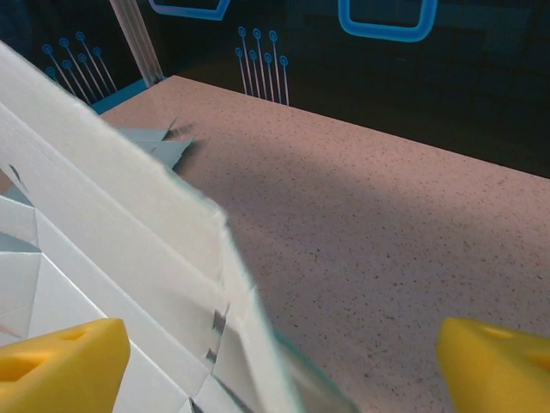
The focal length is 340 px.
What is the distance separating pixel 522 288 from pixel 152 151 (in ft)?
1.84

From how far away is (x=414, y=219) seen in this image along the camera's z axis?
40.8cm

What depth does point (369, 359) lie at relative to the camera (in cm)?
30.2

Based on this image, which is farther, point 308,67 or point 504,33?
point 308,67

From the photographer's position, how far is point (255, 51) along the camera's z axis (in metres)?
0.61

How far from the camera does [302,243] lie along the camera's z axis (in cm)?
40.5

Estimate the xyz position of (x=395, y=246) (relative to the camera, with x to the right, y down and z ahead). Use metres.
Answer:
(0.137, 0.042, 0.384)

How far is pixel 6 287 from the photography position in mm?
237

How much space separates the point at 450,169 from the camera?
0.46 metres

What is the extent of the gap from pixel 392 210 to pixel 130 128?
519mm

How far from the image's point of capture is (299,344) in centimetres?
32.0

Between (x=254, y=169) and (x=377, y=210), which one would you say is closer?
(x=377, y=210)

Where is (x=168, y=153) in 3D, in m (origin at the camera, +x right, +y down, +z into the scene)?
(-0.185, -0.096, 0.575)

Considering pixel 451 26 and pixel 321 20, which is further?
pixel 321 20

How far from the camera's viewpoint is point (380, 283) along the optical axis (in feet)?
1.16

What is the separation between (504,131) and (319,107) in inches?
11.33

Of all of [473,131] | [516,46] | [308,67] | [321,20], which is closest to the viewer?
[516,46]

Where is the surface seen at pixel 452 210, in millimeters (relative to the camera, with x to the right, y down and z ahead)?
(216, 0, 409)

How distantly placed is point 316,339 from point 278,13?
490 millimetres

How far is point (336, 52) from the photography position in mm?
511

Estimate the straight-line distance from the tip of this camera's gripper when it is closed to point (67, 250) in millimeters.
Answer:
163

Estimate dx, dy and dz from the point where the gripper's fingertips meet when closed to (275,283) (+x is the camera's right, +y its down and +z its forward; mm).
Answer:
(-2, 46, 278)

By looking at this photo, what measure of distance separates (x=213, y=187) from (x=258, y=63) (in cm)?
27.9

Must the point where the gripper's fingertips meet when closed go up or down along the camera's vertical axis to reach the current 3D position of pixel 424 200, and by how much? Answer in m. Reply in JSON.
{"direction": "up", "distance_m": 0.046}

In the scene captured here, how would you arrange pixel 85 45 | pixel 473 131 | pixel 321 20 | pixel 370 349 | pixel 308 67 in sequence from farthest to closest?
pixel 85 45 → pixel 308 67 → pixel 321 20 → pixel 473 131 → pixel 370 349

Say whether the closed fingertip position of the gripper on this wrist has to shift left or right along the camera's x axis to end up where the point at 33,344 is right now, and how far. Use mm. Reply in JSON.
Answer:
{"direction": "left", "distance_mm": 56}

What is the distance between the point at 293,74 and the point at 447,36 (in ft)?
0.85
